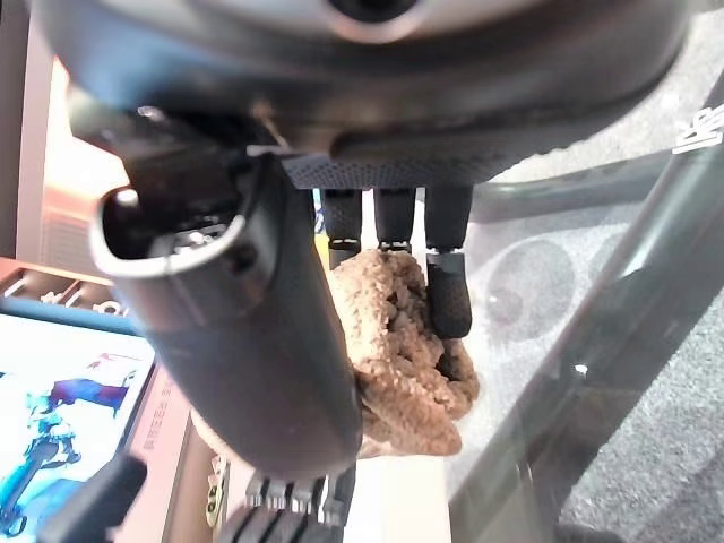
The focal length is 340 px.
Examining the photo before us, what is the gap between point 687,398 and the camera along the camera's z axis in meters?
0.176

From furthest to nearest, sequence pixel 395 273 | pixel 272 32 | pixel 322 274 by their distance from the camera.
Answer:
pixel 395 273 → pixel 322 274 → pixel 272 32

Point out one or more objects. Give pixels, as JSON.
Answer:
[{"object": "cloth", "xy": [401, 341]}]

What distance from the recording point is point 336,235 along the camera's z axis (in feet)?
0.458

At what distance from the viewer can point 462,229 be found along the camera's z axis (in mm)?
126

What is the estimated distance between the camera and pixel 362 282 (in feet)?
0.382

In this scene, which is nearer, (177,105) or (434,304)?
(177,105)

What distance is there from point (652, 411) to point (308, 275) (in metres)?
0.226

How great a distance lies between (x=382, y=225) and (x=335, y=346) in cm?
7.6

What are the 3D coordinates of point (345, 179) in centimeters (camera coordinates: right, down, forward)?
(-0.3, -2.3, 7.7)

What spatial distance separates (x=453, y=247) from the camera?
0.424 feet

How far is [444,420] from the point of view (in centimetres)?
9.9

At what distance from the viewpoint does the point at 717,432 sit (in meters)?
0.162

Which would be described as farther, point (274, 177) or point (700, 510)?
point (700, 510)

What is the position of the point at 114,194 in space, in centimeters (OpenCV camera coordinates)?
(-4.1, -1.5, 5.6)

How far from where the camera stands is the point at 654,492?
0.181m

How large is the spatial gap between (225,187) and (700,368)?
0.238 m

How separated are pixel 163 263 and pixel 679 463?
0.814 ft
